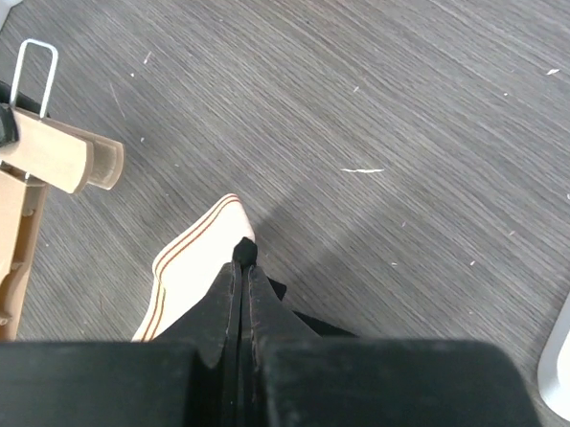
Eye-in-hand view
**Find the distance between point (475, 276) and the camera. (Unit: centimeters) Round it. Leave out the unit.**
24

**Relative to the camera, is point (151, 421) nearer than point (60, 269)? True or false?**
True

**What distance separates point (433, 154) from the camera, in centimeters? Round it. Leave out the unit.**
26

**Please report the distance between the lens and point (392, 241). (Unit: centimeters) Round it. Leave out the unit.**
26

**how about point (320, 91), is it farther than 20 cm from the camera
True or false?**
True

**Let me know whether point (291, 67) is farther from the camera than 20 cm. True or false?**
True

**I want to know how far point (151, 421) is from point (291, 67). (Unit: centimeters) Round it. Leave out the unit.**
29

